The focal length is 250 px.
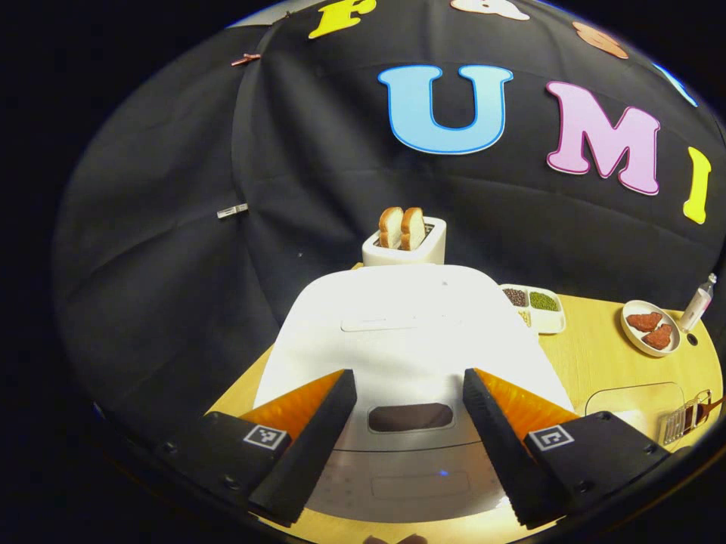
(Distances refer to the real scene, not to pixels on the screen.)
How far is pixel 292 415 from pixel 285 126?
0.766m

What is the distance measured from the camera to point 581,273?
44.2cm

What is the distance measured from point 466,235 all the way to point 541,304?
0.264 m

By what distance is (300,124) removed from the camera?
1.819 ft

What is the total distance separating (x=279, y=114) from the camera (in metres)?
0.551

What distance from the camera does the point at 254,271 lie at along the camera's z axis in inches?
31.12

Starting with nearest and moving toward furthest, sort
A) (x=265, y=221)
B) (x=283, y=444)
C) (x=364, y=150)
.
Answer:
(x=283, y=444) → (x=364, y=150) → (x=265, y=221)

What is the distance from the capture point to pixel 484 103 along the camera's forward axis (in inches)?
14.43

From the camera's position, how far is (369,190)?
60.4 centimetres

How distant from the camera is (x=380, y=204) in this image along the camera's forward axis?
61.3cm

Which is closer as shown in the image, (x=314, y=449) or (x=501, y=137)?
(x=314, y=449)

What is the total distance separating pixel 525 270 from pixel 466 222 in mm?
216

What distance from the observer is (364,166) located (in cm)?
57.6

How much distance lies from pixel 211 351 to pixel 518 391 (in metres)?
0.849

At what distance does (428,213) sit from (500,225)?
18.3 cm

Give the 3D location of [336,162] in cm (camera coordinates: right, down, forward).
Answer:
(-8.4, -33.3, 59.3)

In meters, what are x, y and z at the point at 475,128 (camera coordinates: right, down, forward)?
(0.236, -0.378, 0.415)

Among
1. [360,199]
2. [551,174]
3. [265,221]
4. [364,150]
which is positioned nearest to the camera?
[551,174]

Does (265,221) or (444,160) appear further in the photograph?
(265,221)

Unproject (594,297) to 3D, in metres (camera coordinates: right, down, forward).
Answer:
(0.643, 0.080, 0.441)

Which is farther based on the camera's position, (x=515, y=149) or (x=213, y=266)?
(x=213, y=266)

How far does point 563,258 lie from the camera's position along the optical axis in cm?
45.7

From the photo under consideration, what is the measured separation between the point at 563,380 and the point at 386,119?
0.736 m
